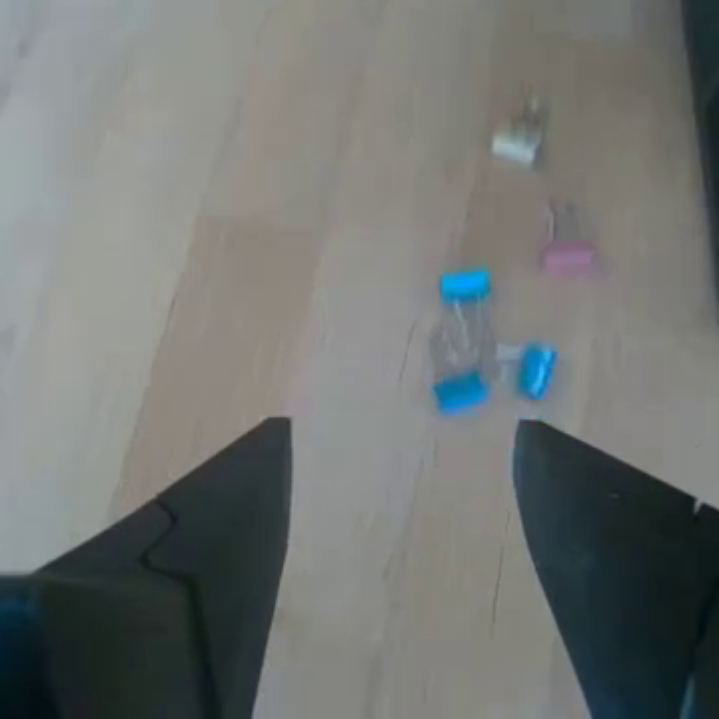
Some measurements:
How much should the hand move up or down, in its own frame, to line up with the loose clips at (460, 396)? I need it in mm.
27 mm down
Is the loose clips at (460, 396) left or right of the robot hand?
right
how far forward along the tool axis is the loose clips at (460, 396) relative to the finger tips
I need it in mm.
about 92 mm
